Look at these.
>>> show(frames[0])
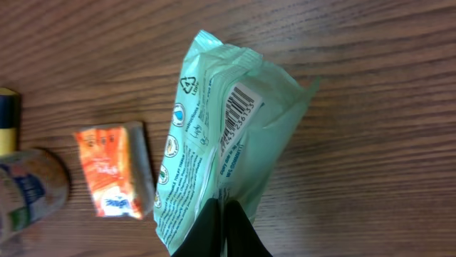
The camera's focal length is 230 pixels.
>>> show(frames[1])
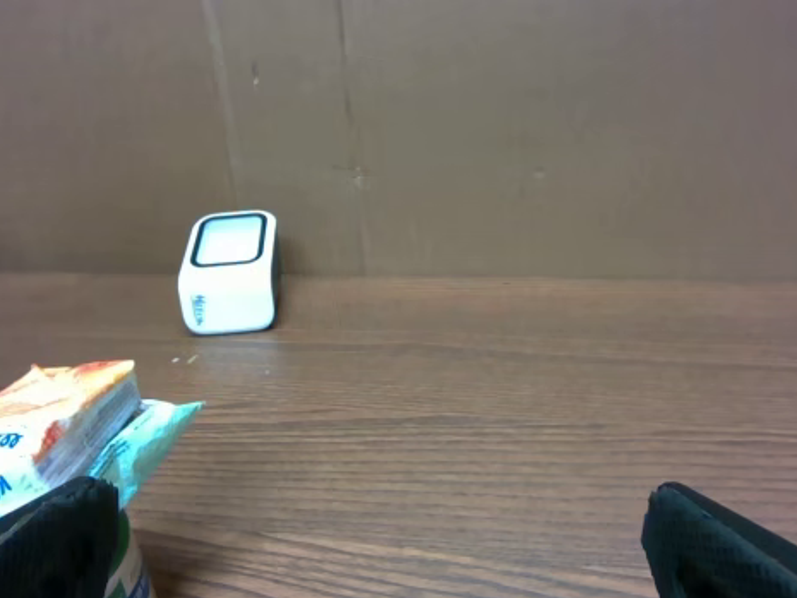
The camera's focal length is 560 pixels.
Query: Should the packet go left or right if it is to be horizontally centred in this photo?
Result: Right.
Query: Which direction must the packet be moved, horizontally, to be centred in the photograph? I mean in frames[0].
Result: Right.
